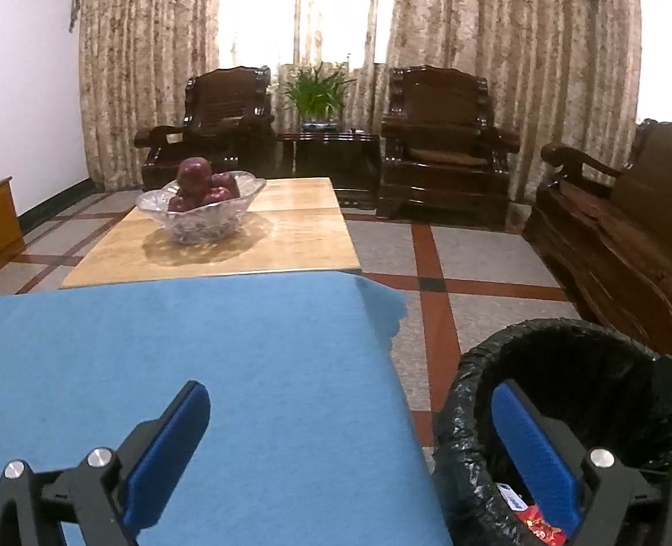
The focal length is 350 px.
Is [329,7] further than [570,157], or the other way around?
[329,7]

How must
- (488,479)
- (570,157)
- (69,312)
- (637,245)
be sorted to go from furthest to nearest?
(570,157), (637,245), (69,312), (488,479)

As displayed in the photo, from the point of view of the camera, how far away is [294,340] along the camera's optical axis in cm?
40.3

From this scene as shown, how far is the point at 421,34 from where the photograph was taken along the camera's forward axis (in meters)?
2.179

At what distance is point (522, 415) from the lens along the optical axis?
0.086 meters

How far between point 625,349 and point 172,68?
338.8 cm

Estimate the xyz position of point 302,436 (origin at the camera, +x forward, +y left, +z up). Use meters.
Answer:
(0.287, 0.031, -0.144)

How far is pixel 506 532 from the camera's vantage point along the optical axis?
170 mm

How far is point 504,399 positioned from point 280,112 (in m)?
2.892

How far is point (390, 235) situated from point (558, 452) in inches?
73.35

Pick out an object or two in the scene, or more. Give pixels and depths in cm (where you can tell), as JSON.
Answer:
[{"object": "red packet", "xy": [542, 527]}, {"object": "blue cloth", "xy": [149, 372], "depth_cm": 34.7}, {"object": "wooden coffee table", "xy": [292, 235], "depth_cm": 67.2}, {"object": "bin", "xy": [470, 418], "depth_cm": 26.1}]

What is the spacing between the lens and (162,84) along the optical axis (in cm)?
254.9

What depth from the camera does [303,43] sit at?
2.316 meters

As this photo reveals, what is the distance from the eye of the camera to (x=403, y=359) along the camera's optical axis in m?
1.069

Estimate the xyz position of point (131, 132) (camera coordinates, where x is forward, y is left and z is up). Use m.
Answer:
(2.817, 1.996, 1.375)

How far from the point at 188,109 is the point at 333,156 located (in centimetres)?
133.9

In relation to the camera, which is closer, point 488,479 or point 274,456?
point 488,479

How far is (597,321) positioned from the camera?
1089 millimetres
